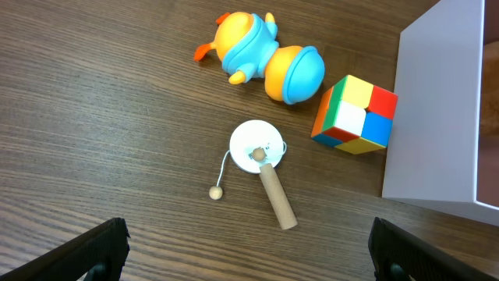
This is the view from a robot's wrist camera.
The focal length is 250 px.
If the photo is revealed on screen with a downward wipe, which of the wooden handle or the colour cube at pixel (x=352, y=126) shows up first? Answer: the colour cube
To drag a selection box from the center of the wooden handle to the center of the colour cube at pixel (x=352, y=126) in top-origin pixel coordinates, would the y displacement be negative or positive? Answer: negative
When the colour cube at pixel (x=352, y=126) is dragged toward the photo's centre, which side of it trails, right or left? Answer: right
